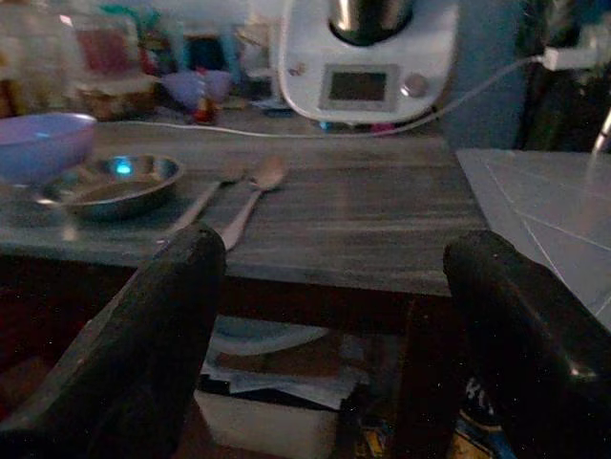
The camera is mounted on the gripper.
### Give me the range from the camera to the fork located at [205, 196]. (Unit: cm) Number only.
39.2

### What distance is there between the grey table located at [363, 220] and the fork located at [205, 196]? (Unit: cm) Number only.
16.3

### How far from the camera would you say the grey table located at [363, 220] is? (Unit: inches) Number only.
13.4

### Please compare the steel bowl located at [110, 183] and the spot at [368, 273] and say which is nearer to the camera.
spot at [368, 273]

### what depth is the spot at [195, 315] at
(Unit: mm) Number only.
78

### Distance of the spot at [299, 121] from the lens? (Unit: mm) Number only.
676

